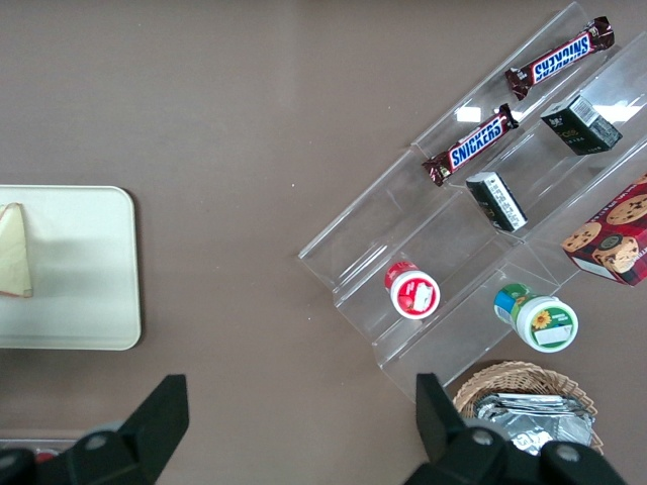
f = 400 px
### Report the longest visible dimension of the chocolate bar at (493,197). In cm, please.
~7.8 cm.

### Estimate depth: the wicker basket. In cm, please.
~61.4 cm.

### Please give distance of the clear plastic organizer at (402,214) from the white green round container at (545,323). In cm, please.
~26.4 cm.

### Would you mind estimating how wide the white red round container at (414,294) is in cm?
~4.7 cm.

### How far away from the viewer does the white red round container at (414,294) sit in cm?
~40.6 cm.

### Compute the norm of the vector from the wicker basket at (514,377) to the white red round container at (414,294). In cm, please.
~32.3 cm.

